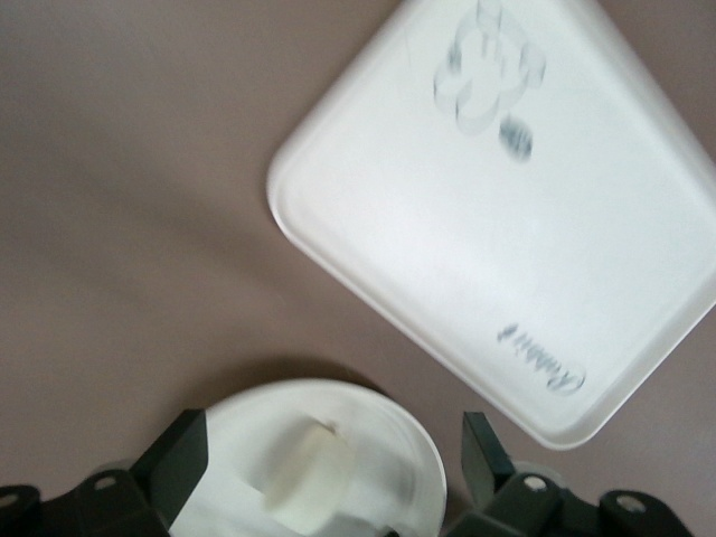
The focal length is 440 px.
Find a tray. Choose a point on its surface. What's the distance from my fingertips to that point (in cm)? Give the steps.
Where the fingertips would meet: at (334, 437), depth ~ 16.4 cm
Tray: at (502, 224), depth ~ 27.5 cm
Ahead = object depth - fingertip depth = 27.5 - 16.4 = 11.1 cm
Right of the fingertips ~ 10.0 cm
Down from the fingertips ~ -9.3 cm
Total distance = sqrt(ahead**2 + right**2 + down**2) = sqrt(11.1**2 + 10.0**2 + (-9.3)**2) = 17.6 cm
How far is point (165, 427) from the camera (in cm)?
26.7
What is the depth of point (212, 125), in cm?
23.3
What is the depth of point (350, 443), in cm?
29.2
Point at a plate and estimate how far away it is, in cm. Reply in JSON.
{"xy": [392, 436], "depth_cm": 29.6}
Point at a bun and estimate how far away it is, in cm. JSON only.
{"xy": [307, 481], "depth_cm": 28.6}
